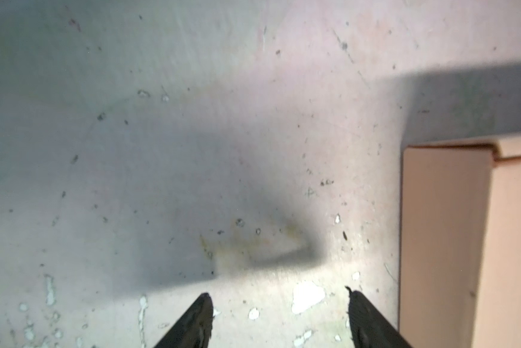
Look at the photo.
Range to the box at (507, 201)? (in m) Roughly is fine.
Answer:
0.07
how far is the box off the gripper centerline, left or right? (in m) Roughly is fine. Positive means right.
Answer:
0.07
